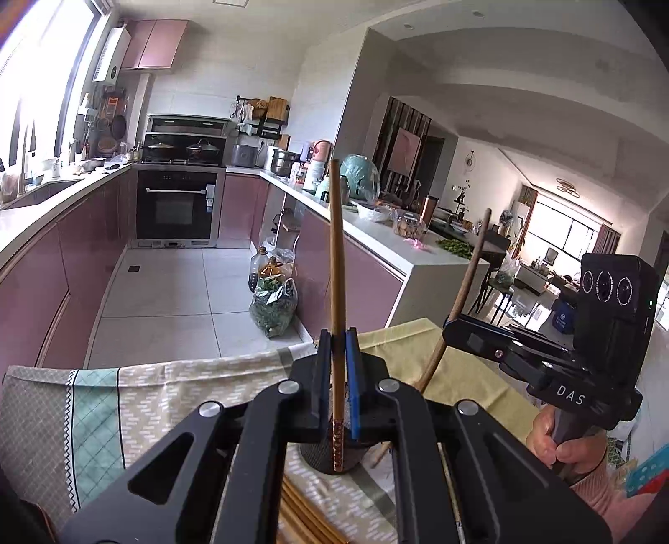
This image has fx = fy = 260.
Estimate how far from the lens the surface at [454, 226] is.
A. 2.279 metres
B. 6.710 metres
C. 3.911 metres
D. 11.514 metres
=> A
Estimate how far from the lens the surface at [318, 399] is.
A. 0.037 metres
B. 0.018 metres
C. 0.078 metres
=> C
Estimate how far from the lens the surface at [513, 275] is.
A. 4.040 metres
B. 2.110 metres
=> B
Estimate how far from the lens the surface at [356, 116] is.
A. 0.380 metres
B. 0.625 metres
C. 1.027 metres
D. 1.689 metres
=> D
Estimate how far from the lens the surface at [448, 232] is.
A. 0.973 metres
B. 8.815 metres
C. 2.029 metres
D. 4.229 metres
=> C
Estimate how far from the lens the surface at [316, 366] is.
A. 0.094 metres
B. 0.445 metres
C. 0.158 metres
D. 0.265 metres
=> A
